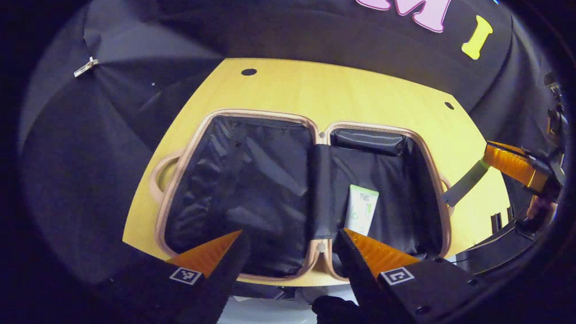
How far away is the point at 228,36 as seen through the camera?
1.490ft

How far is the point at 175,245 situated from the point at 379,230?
297mm

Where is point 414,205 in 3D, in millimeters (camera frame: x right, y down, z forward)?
(224, 93, 266)

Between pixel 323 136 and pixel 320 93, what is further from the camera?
pixel 320 93

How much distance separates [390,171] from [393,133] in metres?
0.083

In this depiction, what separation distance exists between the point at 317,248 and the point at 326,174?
11.4 centimetres

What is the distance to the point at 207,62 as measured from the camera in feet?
1.805

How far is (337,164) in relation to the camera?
0.318 m

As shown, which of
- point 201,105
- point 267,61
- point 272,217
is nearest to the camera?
point 272,217

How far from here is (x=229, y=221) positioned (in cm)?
22.9

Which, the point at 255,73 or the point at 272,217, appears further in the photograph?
the point at 255,73

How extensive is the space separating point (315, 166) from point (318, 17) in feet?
1.627

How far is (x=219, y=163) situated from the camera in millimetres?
282

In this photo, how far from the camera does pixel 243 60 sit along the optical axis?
1.863 ft

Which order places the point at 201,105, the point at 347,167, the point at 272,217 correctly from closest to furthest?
the point at 272,217
the point at 347,167
the point at 201,105

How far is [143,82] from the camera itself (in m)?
0.426

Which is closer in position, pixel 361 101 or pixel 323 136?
pixel 323 136

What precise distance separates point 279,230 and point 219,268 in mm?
151

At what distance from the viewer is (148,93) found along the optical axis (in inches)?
18.19

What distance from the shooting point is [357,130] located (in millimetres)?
307

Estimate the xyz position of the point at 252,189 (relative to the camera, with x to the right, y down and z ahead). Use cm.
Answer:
(-5.0, 4.5, 25.8)

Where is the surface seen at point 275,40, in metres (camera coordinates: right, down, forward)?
(-0.044, -0.449, 0.479)

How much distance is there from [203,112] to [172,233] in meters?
0.333
